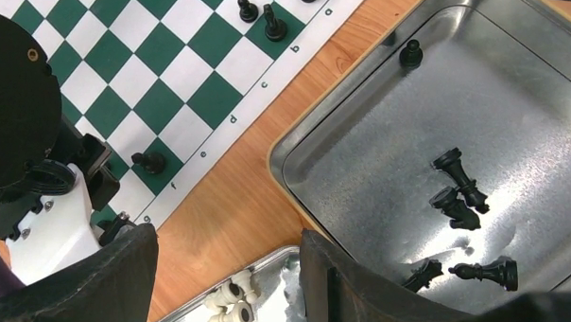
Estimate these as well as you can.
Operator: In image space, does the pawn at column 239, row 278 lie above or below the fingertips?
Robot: In the camera image, the pawn at column 239, row 278 is below the fingertips.
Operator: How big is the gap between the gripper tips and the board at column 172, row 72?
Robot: Distance is 24.1 centimeters.
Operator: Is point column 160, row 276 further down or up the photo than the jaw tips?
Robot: Point column 160, row 276 is further down in the photo.
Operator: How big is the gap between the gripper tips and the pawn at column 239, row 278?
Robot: Distance is 16.1 centimeters.
